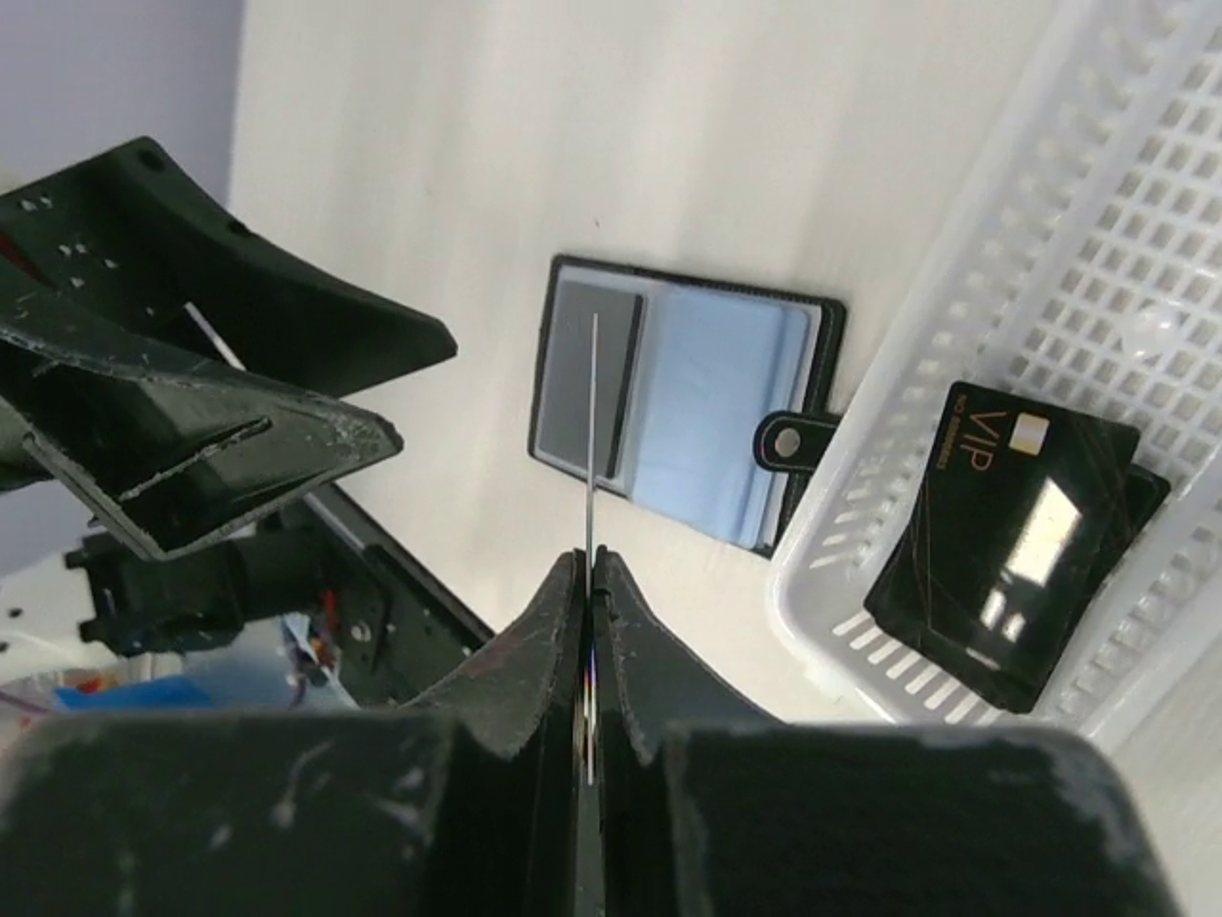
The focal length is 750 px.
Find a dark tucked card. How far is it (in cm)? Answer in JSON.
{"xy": [1033, 505], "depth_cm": 22.6}
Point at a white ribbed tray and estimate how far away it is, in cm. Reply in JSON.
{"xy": [1066, 291], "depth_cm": 22.4}
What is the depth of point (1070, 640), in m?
0.226
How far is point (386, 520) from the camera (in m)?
0.503
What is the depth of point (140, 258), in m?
0.238
